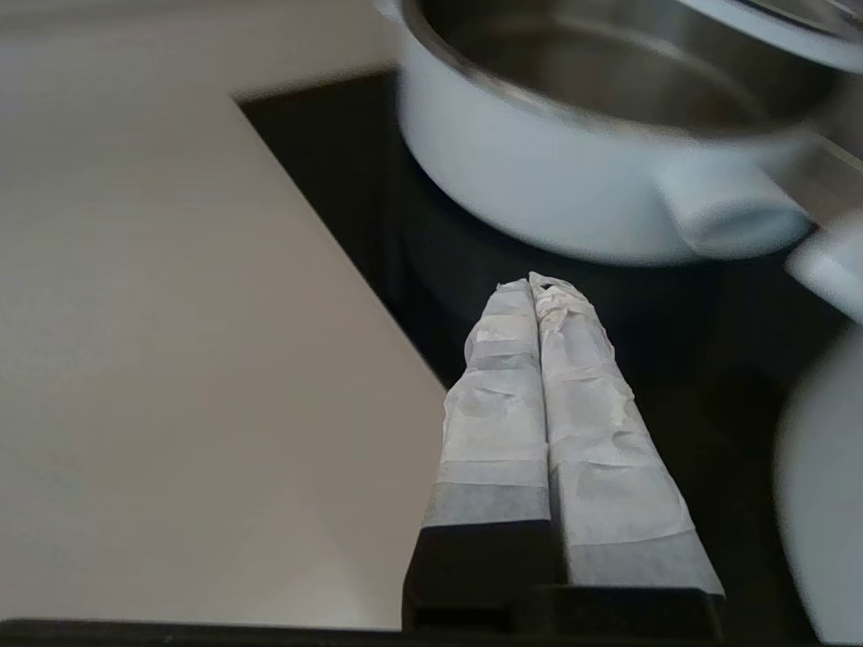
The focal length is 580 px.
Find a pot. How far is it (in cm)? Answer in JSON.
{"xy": [611, 119], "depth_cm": 32.9}
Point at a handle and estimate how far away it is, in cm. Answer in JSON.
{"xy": [739, 218], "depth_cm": 33.6}
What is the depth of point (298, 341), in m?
0.33
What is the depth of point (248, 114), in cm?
47.3
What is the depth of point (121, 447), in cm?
28.1
